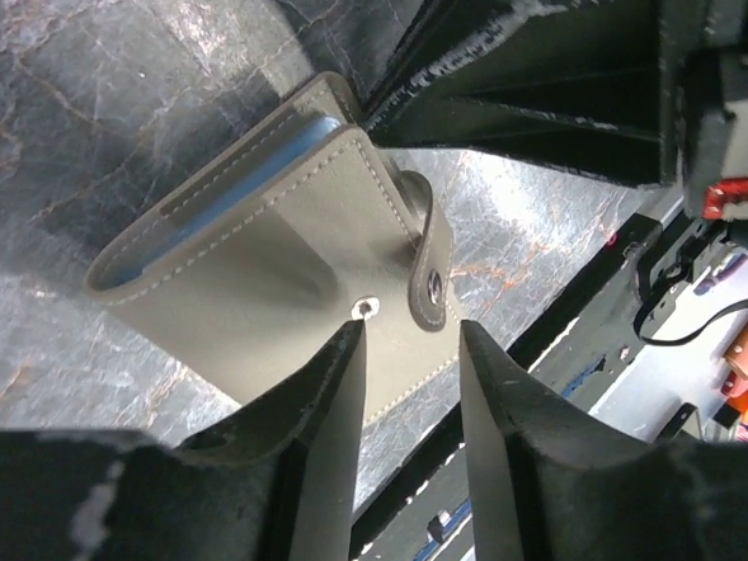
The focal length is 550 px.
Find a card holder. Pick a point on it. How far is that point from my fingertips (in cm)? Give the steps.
Where the fingertips would meet: pixel (411, 330), depth ≈ 14.9 cm
Card holder: pixel (296, 241), depth ≈ 13.4 cm
Ahead = object depth - fingertip depth = 13.4 - 14.9 = -1.5 cm
Right of the fingertips ≈ -2.8 cm
Down from the fingertips ≈ -2.3 cm
Total distance = √(ahead² + right² + down²) = √((-1.5)² + (-2.8)² + (-2.3)²) = 3.9 cm
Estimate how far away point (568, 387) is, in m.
0.35
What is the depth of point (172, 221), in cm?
13.5
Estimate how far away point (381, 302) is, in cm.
16.2
